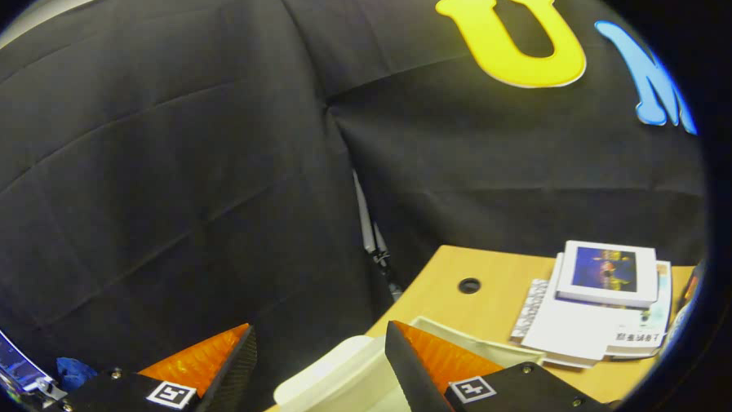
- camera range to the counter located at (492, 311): 48.4 centimeters
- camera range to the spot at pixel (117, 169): 43.0 centimeters
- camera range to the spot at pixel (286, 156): 75.2 centimeters
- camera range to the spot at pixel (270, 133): 71.1 centimeters
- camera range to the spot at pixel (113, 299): 42.0 centimeters
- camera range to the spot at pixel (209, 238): 62.2 centimeters
